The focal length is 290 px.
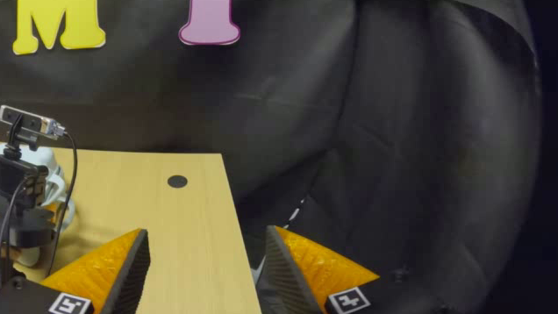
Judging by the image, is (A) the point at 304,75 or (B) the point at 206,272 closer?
(B) the point at 206,272

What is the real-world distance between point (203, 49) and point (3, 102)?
2.469ft

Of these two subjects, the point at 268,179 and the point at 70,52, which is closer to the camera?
the point at 70,52

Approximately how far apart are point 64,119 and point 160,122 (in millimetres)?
324

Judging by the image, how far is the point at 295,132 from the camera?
83.3 centimetres

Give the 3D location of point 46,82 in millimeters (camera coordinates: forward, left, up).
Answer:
(467, 672, 198)

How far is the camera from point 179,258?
0.460 meters

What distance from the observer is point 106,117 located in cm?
60.2

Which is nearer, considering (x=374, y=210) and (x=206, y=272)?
(x=206, y=272)

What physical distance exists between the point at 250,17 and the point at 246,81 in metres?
0.208

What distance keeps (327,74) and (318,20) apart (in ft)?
0.625

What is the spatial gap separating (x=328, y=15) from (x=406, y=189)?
611mm

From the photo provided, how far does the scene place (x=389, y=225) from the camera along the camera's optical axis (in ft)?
2.225

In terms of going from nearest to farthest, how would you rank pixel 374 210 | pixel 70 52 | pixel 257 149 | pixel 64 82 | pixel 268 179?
pixel 70 52
pixel 64 82
pixel 374 210
pixel 257 149
pixel 268 179

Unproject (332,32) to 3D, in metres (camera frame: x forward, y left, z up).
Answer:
(0.675, -0.184, 0.408)

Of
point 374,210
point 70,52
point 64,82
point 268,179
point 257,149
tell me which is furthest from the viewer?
point 268,179

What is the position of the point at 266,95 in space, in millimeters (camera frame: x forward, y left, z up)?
(726, 34, 206)

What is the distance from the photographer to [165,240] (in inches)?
19.07

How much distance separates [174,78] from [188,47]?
0.105 m

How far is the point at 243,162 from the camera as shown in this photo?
0.848 metres

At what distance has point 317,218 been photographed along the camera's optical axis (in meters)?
0.974

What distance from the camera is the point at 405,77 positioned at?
1.949 ft

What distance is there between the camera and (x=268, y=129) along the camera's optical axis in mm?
799
